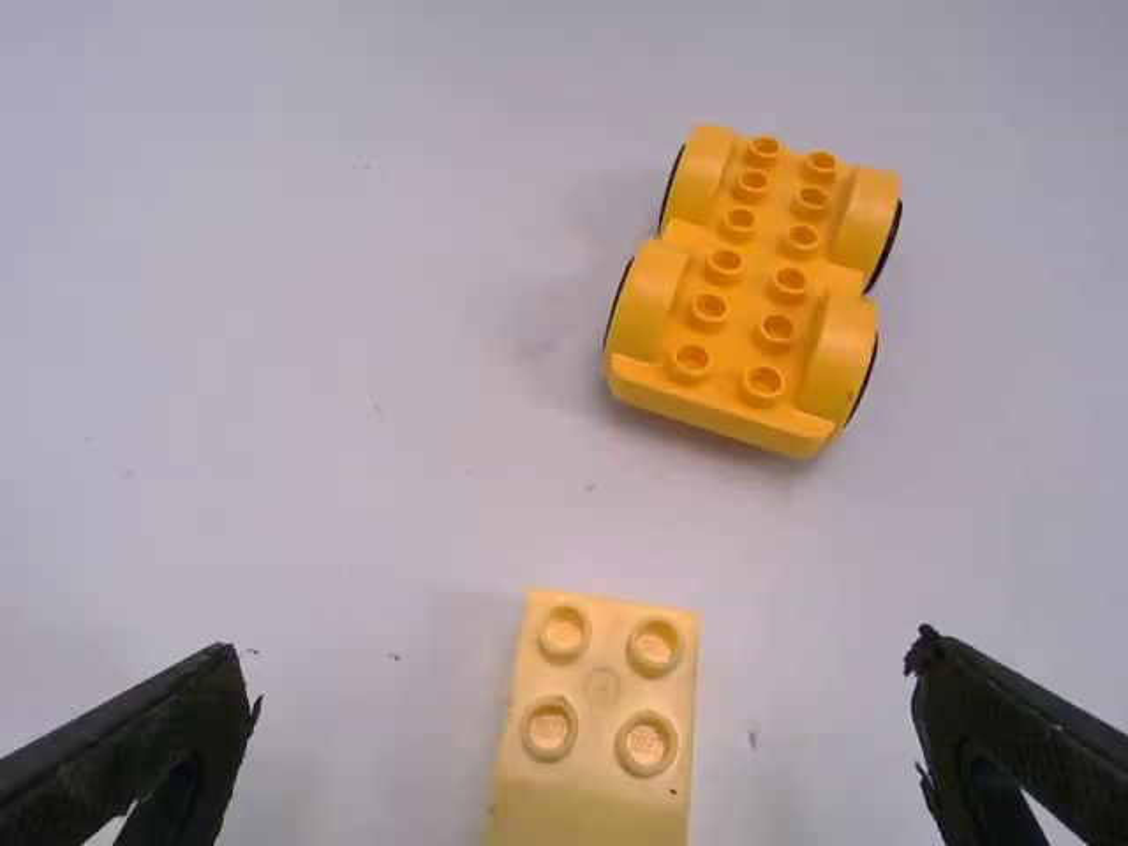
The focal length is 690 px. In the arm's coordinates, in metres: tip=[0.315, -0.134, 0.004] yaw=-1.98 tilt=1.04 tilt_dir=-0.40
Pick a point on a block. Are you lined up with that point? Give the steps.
Block: at (596, 749)
Going straight down, the gripper lands at: (585, 712)
Error right in the image ≈ 0.002 m
Error up in the image ≈ -0.006 m
Image right, in the arm's axes = (cos(yaw), sin(yaw)) = (cos(-1.98), sin(-1.98)) = (-0.398, -0.917)
Image up, in the arm's axes = (-sin(yaw), cos(yaw)) = (0.917, -0.398)
Move = error right × image right + error up × image up = 0.002 × (-0.398, -0.917) + (-0.006) × (0.917, -0.398) = (-0.006, 0.001) m
New position = tip + move = (0.315, -0.134) + (-0.006, 0.001) = (0.309, -0.133) m
Length of the move = √((-0.006)² + 0.001²) = 0.006 m
Lined up (within 0.02 m)? 0.006 < 0.02, so yes
